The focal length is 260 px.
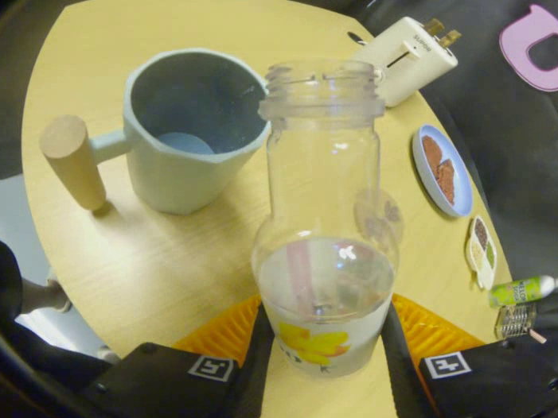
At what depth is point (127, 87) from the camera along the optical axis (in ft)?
0.319

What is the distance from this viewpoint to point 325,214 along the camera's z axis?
0.085 m

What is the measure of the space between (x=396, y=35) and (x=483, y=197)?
2.126 feet

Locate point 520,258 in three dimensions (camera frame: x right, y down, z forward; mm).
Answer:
(754, 206, 549)

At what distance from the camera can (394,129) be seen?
0.388m

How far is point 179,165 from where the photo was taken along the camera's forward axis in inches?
4.52

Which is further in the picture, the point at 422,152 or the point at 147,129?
the point at 422,152

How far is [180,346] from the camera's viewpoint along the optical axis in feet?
0.299

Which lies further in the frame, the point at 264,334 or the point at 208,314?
the point at 208,314

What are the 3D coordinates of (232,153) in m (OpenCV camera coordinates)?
(-0.022, -0.028, 0.115)

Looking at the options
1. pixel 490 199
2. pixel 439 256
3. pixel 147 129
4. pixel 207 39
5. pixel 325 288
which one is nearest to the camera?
pixel 325 288

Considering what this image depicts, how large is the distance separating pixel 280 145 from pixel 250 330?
92 mm

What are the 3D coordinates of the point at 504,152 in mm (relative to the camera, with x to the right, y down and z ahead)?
(643, -185, 527)

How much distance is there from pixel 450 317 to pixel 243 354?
362mm

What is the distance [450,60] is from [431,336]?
409 millimetres

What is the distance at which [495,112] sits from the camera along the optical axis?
50.2 centimetres

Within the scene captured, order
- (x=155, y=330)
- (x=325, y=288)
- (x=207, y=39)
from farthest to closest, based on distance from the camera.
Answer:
(x=207, y=39) → (x=155, y=330) → (x=325, y=288)

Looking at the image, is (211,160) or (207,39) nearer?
(211,160)

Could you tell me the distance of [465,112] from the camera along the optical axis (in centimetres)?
58.5

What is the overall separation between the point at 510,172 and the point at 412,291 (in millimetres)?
611

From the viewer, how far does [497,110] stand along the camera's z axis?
49.4 centimetres

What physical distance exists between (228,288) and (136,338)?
0.304ft

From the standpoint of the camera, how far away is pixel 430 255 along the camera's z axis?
12.58 inches
